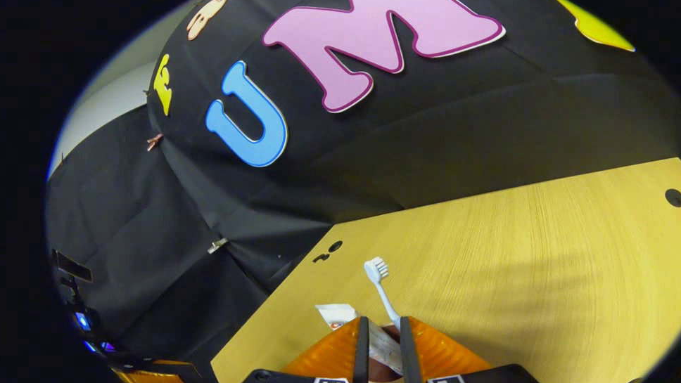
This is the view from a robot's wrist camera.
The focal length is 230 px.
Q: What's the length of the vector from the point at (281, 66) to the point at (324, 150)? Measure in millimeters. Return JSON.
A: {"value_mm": 249}
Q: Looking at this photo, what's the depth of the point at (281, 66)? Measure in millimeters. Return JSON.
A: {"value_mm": 406}
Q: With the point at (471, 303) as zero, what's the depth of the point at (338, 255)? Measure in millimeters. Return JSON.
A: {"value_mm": 374}
